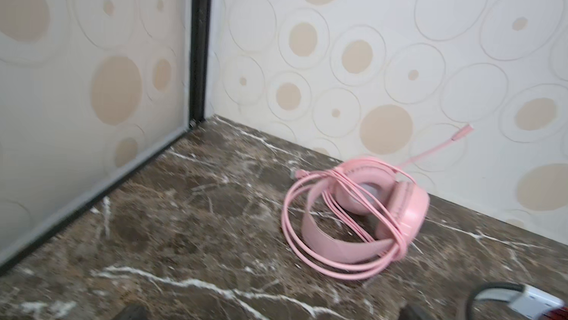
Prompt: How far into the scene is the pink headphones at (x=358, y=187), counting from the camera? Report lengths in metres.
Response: roughly 0.399 metres

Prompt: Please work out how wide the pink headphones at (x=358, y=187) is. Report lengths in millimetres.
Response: roughly 196 millimetres

